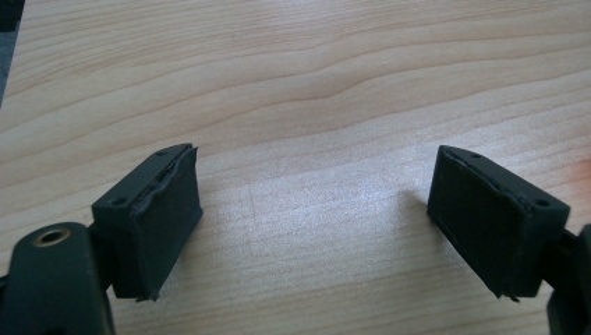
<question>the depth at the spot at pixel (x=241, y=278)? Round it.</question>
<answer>approximately 9 cm</answer>
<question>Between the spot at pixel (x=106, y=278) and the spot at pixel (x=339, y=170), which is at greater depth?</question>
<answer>the spot at pixel (x=339, y=170)</answer>
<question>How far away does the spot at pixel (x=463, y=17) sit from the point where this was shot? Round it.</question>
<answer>approximately 14 cm</answer>
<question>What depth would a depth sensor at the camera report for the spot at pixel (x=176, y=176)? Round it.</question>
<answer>approximately 8 cm</answer>
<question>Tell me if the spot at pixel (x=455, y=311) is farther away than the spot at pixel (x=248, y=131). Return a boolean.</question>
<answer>false</answer>
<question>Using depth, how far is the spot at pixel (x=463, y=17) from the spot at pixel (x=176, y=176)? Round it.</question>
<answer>approximately 15 cm</answer>
